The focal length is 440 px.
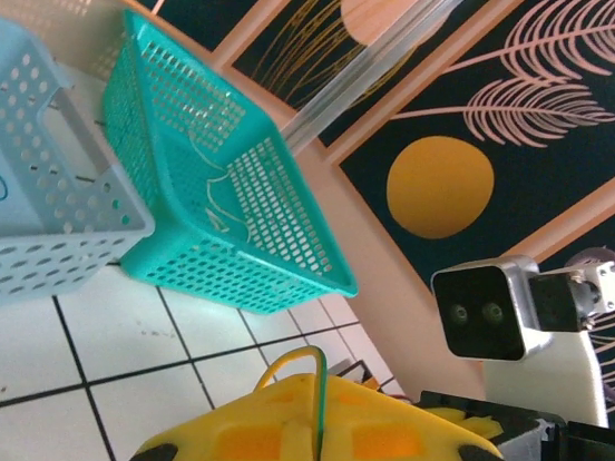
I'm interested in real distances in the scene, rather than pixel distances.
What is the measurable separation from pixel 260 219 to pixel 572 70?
528 mm

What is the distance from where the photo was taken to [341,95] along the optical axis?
828 millimetres

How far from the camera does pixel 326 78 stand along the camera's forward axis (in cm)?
81.3

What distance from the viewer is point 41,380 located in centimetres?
26.4

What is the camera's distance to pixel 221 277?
398mm

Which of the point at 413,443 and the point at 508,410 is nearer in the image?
the point at 413,443

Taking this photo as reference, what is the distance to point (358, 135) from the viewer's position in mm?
835

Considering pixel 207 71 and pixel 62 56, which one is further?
pixel 207 71

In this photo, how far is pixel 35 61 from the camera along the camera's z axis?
1.126 feet

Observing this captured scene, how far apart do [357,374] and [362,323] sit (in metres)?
0.238

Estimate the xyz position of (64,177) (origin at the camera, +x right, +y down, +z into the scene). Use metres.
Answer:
(-0.185, -0.040, 0.332)

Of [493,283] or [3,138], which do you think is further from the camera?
[3,138]

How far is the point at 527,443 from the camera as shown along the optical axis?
14.4 cm

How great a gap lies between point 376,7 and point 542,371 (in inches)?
27.19

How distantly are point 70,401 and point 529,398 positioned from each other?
259 mm

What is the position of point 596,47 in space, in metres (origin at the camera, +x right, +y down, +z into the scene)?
(0.433, -0.274, 0.662)

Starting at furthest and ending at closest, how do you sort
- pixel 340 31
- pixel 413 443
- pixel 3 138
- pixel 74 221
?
pixel 340 31
pixel 3 138
pixel 74 221
pixel 413 443

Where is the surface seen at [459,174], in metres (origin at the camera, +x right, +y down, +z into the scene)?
(0.255, -0.094, 0.741)

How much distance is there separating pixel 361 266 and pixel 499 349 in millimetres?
617

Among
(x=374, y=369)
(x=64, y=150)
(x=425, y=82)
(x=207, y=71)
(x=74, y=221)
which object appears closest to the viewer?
(x=74, y=221)

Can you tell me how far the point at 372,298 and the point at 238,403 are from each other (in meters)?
0.725

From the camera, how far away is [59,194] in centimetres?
33.3

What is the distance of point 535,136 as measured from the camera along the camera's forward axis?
27.19 inches
